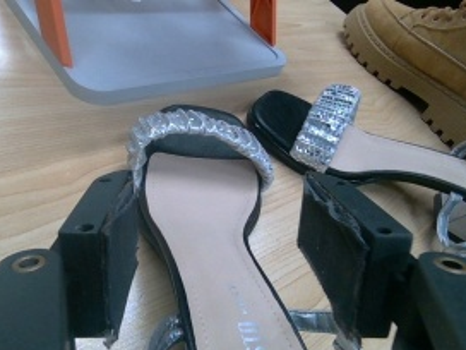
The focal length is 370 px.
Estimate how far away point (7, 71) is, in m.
0.26
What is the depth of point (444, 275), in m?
0.07
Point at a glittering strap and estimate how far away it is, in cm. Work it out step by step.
Location: (333, 112)
Edges: (307, 115), (341, 132)
Size in pixels = sqrt((341 - 307)^2 + (132 - 115)^2) = 38 px
Actual size: about 2.9 cm
Depth = focal length * actual size / size in pixels = 370 * 2.9 / 38 = 28.2 cm
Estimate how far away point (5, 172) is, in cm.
21.1
